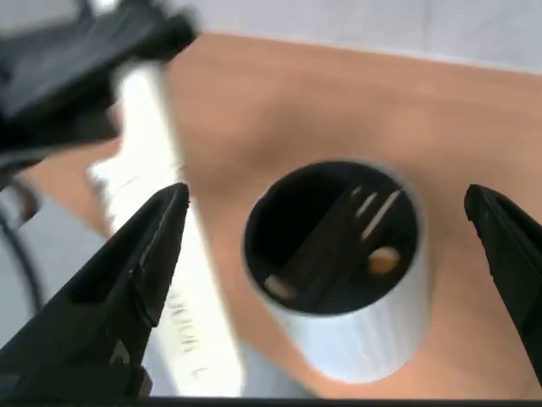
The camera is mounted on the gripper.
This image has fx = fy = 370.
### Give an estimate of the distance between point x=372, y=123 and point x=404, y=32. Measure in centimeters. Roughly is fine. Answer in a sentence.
The vector from point x=372, y=123 to point x=404, y=32 has a length of 18 centimetres.

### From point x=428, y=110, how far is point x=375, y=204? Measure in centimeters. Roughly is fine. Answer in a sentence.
The 3D distance between point x=428, y=110 and point x=375, y=204 comes to 41 centimetres.

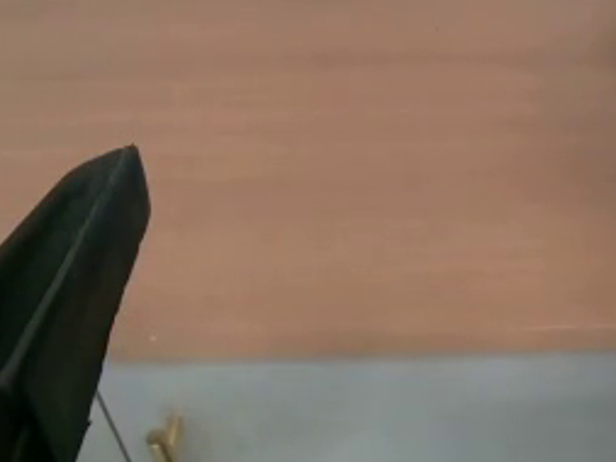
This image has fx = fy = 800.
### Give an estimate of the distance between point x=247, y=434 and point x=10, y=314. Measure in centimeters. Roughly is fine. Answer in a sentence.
The vector from point x=247, y=434 to point x=10, y=314 has a length of 39 centimetres.

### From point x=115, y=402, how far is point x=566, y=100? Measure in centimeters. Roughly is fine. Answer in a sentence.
The 3D distance between point x=115, y=402 and point x=566, y=100 comes to 34 centimetres.

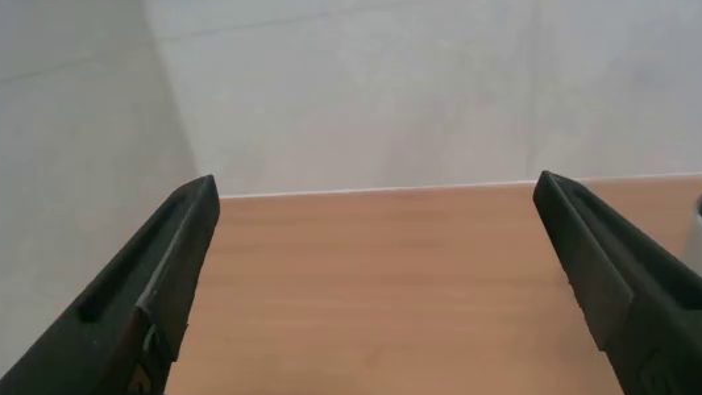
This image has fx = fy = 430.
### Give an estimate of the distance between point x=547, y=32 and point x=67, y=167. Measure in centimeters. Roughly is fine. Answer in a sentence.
The vector from point x=547, y=32 to point x=67, y=167 has a length of 88 centimetres.

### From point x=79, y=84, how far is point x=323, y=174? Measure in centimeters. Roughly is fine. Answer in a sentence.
The 3D distance between point x=79, y=84 and point x=323, y=174 comes to 51 centimetres.

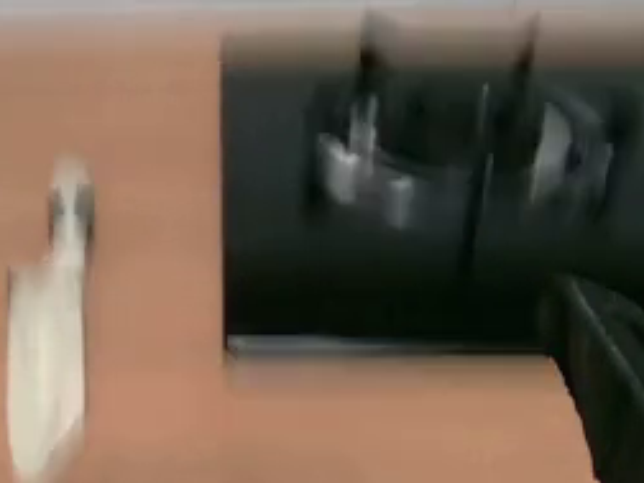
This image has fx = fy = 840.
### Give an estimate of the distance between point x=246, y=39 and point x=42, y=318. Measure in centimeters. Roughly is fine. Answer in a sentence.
The vector from point x=246, y=39 to point x=42, y=318 has a length of 41 centimetres.

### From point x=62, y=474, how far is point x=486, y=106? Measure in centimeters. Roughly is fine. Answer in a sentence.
The 3D distance between point x=62, y=474 and point x=486, y=106 comes to 45 centimetres.

